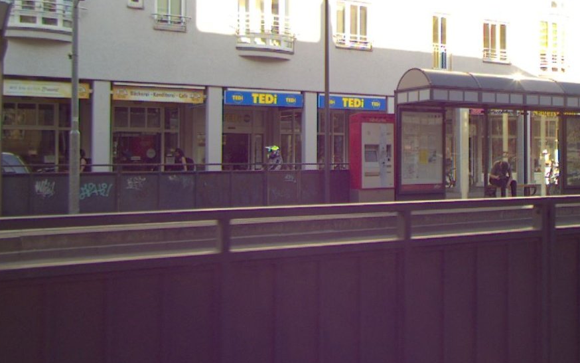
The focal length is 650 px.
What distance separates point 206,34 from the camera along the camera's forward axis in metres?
20.1

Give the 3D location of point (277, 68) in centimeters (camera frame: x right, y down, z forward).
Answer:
(-39, -354, 2117)

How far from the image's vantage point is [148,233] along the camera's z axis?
34.1 feet

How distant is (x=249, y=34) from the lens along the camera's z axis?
20514mm

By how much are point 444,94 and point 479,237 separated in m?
3.48

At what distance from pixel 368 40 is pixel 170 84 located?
7.16 m

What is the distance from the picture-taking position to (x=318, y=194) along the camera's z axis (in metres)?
13.9

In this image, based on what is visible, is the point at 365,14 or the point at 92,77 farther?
the point at 365,14

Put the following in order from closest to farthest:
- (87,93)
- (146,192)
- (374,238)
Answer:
(374,238) < (146,192) < (87,93)

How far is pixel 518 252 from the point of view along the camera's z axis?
924cm

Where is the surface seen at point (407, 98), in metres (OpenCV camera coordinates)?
(2.56, -1.74, 13.92)

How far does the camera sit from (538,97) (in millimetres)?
14509

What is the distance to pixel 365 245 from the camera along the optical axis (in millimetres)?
10375

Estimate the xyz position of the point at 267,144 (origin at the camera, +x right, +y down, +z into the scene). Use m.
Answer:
(-0.81, -1.32, 24.38)

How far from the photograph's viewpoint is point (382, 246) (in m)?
10.5

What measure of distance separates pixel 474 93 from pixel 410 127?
5.48 feet

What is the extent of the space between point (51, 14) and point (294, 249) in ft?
37.6

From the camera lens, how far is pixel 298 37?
2144 centimetres

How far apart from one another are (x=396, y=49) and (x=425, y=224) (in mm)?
12064

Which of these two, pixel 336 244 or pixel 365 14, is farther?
pixel 365 14

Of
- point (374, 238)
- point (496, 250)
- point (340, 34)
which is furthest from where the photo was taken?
point (340, 34)

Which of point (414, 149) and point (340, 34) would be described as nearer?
point (414, 149)

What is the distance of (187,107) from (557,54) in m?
15.4
